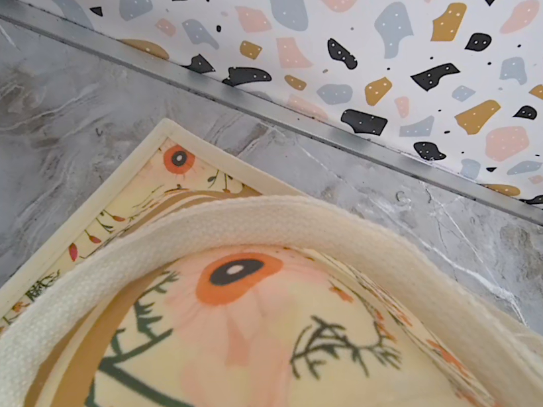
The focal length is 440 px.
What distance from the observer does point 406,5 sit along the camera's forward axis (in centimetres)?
41.2

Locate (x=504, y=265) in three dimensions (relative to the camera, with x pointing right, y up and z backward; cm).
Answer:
(29.8, -7.6, -55.2)

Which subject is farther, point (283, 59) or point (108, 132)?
point (283, 59)

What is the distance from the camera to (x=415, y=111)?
1.695 feet

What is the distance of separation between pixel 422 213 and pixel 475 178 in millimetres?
124

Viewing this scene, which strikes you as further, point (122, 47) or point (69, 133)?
point (122, 47)

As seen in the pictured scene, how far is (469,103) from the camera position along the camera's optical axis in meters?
0.496

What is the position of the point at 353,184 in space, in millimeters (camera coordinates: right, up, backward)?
(94, 17, -510)

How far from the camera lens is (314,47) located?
1.516ft

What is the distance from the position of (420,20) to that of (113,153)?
301mm

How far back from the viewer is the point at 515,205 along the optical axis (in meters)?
0.615

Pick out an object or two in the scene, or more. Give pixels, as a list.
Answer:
- cream loop handle (137, 237)

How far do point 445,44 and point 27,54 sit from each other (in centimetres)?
38.6

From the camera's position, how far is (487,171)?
1.929 feet

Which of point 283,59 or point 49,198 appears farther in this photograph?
point 283,59

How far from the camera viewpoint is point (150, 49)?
1.612ft

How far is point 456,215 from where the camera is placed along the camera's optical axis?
55.0cm

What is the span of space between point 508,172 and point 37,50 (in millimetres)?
552
